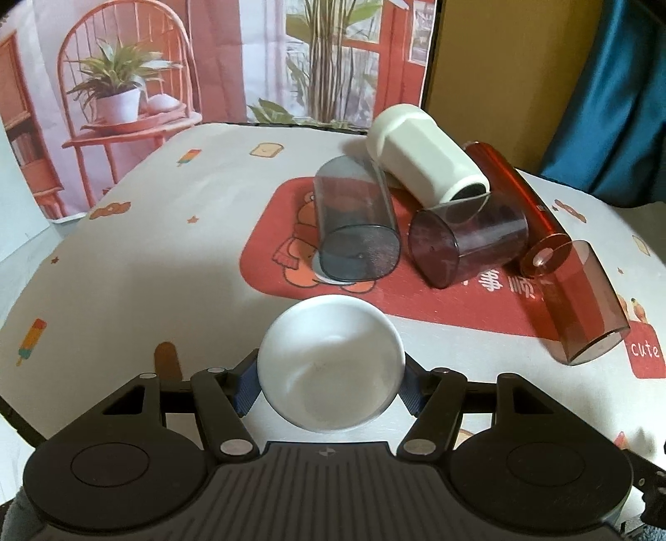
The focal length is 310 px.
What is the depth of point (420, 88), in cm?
53.7
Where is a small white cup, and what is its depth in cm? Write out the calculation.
Pixel: (330, 363)
Edges: (258, 375), (404, 351)
Size in pixels = sqrt((404 - 258)^2 + (375 - 351)^2) = 148 px
Physical size ≈ 6.2 cm
Depth = focal length * physical size / size in pixels = 310 * 6.2 / 148 = 13.0 cm
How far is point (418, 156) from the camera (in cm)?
27.4
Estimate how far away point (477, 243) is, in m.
0.207
